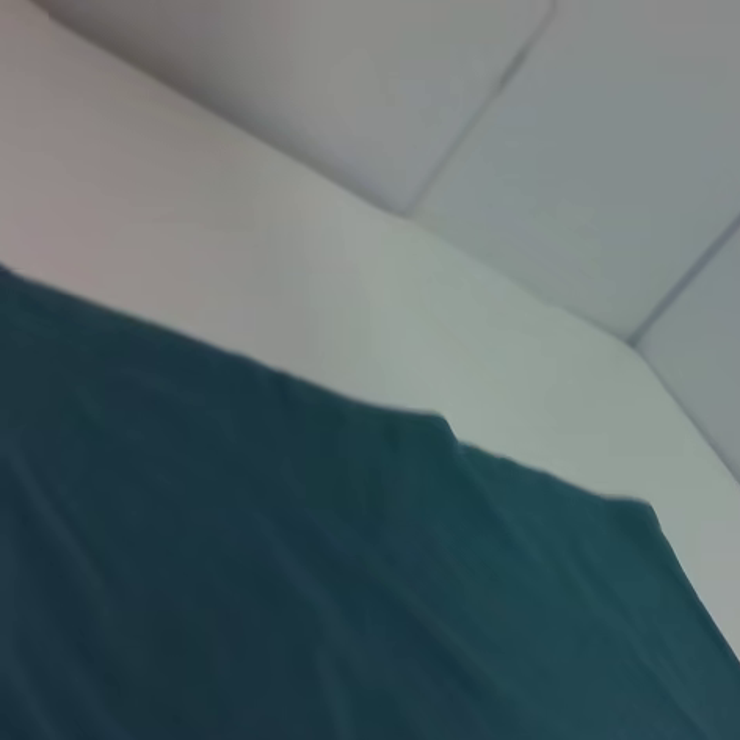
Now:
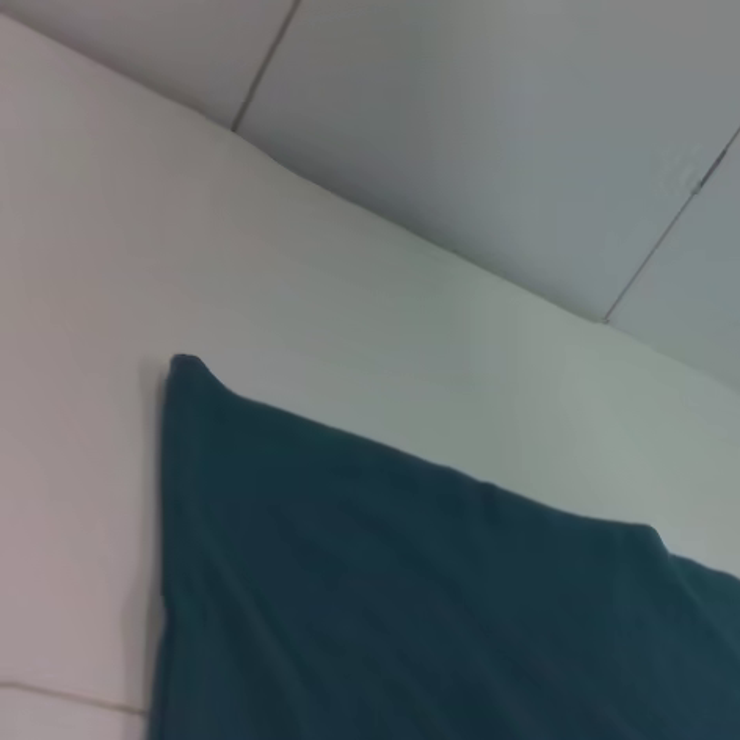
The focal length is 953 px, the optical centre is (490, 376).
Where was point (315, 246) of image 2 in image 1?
[98, 117]
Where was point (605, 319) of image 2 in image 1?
[405, 212]
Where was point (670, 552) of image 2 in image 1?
[458, 439]
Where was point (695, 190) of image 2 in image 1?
[499, 89]
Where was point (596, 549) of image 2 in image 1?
[388, 436]
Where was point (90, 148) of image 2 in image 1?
out of view
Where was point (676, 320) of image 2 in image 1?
[476, 219]
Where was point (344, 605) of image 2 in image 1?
[129, 487]
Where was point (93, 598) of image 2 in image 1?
out of view
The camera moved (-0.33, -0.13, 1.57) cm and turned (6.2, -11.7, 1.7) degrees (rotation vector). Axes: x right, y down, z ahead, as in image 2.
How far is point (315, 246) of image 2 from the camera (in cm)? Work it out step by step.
In image 1: (98, 117)
Lens distortion: small
With the camera's turn undone = (98, 117) rotated by (-6.2, 11.7, -1.7) degrees = (311, 245)
Disparity in x = 311 - 315 = -4 px, too small to triangulate
Estimated depth: about 68.8 cm
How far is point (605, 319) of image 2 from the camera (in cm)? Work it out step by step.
In image 1: (405, 212)
Lens distortion: small
With the camera's turn undone = (405, 212) rotated by (-6.2, 11.7, -1.7) degrees = (597, 316)
Disparity in x = 597 - 605 = -8 px, too small to triangulate
Estimated depth: about 95.9 cm
